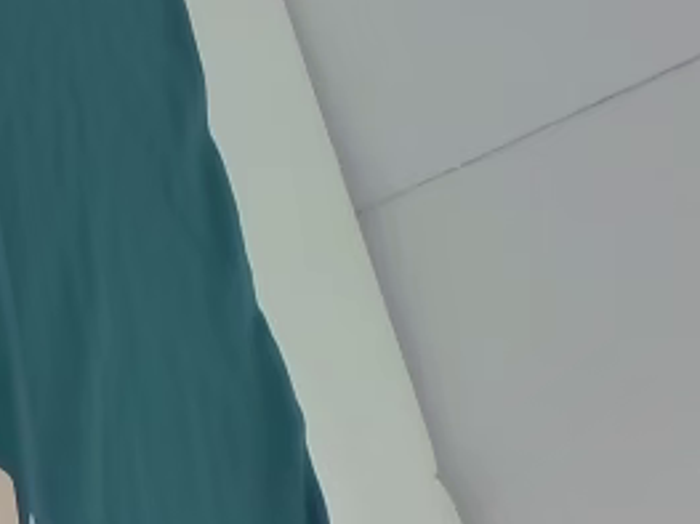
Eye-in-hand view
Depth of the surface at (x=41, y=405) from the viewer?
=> About 43.7 centimetres
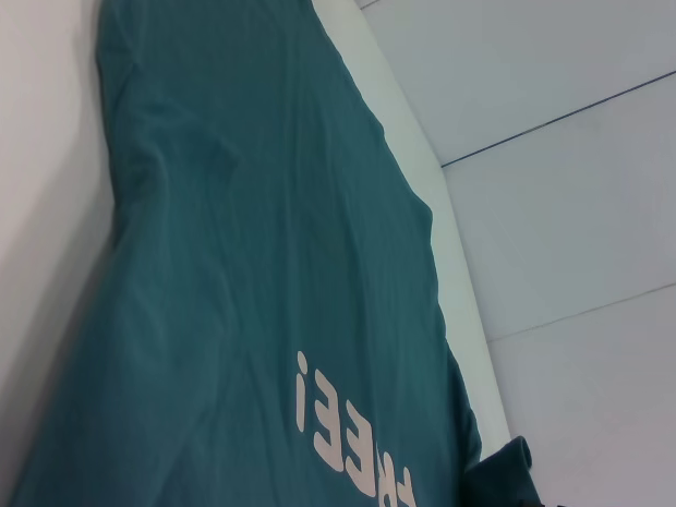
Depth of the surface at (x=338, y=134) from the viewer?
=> About 62.5 centimetres
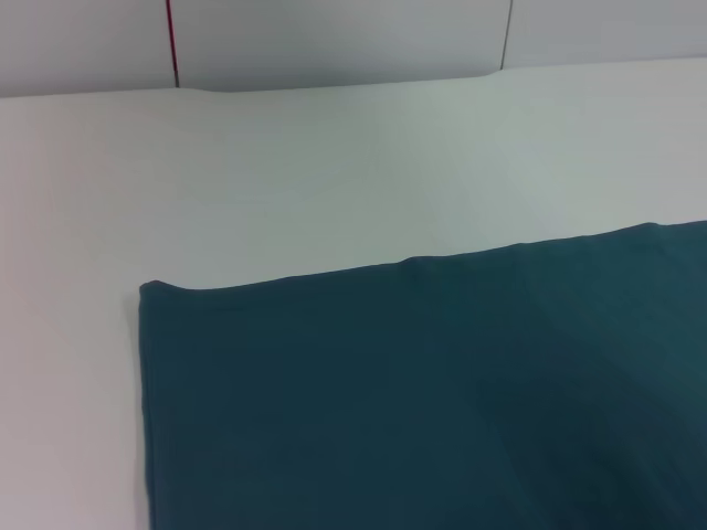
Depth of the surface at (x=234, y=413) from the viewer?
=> About 34.9 centimetres
